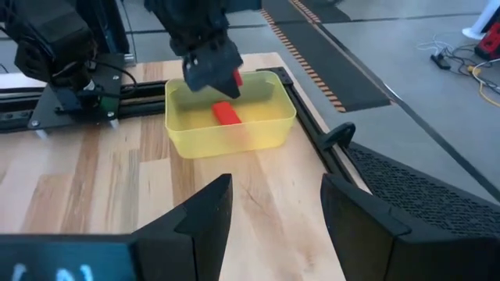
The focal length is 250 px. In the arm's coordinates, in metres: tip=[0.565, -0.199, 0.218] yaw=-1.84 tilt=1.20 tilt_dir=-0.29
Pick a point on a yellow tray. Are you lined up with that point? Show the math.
Yellow tray: pixel (201, 139)
Spot straight below the gripper: below the picture
Gap right in the picture ≈ -0.075 m
Gap up in the picture ≈ 0.200 m
Picture right, in the arm's axes = (cos(yaw), sin(yaw)) = (cos(-1.84), sin(-1.84)) = (-0.266, -0.964)
Picture up, in the arm's axes = (-sin(yaw), cos(yaw)) = (0.964, -0.266)
Move = gap right × picture right + gap up × picture up = -0.075 × (-0.266, -0.964) + 0.200 × (0.964, -0.266) = (0.213, 0.019) m
Goal = tip + move = (0.565, -0.199) + (0.213, 0.019) = (0.778, -0.180) m
Length of the move = √(0.213² + 0.019²) = 0.214 m
Lined up (within 0.02 m)? 0.214 ≥ 0.02, so no
